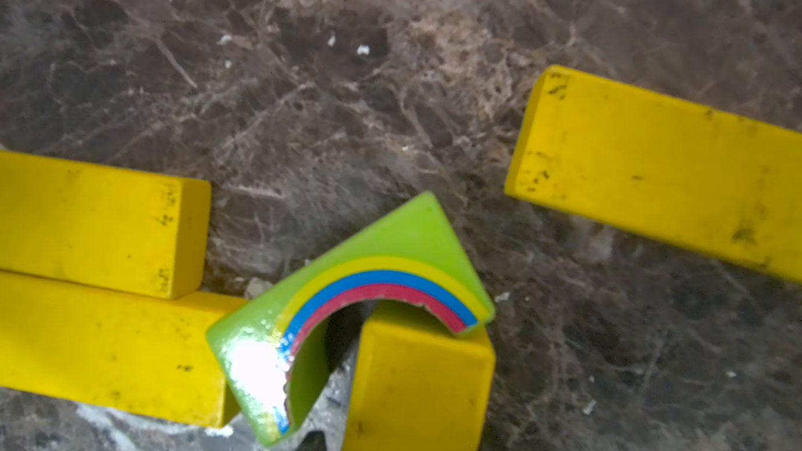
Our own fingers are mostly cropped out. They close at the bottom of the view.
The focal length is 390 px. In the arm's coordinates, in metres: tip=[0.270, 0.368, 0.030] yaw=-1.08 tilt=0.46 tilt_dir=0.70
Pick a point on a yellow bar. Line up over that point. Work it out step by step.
Yellow bar: pixel (411, 392)
Going straight down, the gripper lands at: (400, 447)
Offset right in the image ≈ 0.004 m
Offset up in the image ≈ 0.017 m
Image right, in the arm's axes = (cos(yaw), sin(yaw)) = (cos(-1.08), sin(-1.08)) = (0.471, -0.882)
Image up, in the arm's axes = (-sin(yaw), cos(yaw)) = (0.882, 0.471)
Move = offset right × image right + offset up × image up = 0.004 × (0.471, -0.882) + 0.017 × (0.882, 0.471) = (0.017, 0.004) m
Target = tip + move = (0.270, 0.368) + (0.017, 0.004) = (0.287, 0.372) m
Length of the move = √(0.017² + 0.004²) = 0.017 m
Already lined up (within 0.02 m)? 0.017 < 0.02, so yes
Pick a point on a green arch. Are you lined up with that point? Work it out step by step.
Green arch: pixel (396, 235)
Going straight down, the gripper lands at: (400, 447)
Offset right in the image ≈ 0.001 m
Offset up in the image ≈ 0.048 m
Image right, in the arm's axes = (cos(yaw), sin(yaw)) = (cos(-1.08), sin(-1.08)) = (0.471, -0.882)
Image up, in the arm's axes = (-sin(yaw), cos(yaw)) = (0.882, 0.471)
Move = offset right × image right + offset up × image up = 0.001 × (0.471, -0.882) + 0.048 × (0.882, 0.471) = (0.043, 0.022) m
Target = tip + move = (0.270, 0.368) + (0.043, 0.022) = (0.313, 0.390) m
Length of the move = √(0.043² + 0.022²) = 0.048 m
Lined up (within 0.02 m)? 0.048 ≥ 0.02, so no
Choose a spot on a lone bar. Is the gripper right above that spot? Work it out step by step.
Lone bar: pixel (727, 185)
Going straight down, the gripper lands at: (400, 447)
Offset right in the image ≈ 0.074 m
Offset up in the image ≈ 0.058 m
Image right, in the arm's axes = (cos(yaw), sin(yaw)) = (cos(-1.08), sin(-1.08)) = (0.471, -0.882)
Image up, in the arm's axes = (-sin(yaw), cos(yaw)) = (0.882, 0.471)
Move = offset right × image right + offset up × image up = 0.074 × (0.471, -0.882) + 0.058 × (0.882, 0.471) = (0.086, -0.038) m
Target = tip + move = (0.270, 0.368) + (0.086, -0.038) = (0.356, 0.330) m
Length of the move = √(0.086² + (-0.038)²) = 0.094 m
Lined up (within 0.02 m)? 0.094 ≥ 0.02, so no
